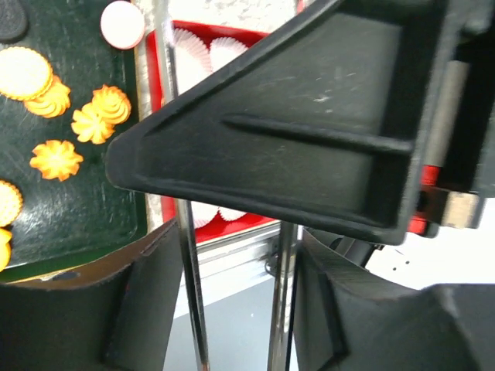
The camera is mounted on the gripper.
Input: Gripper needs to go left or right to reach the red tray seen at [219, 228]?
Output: left
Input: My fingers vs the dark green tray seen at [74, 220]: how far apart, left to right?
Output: 0.187 m to the left
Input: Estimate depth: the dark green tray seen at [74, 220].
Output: 0.335 m
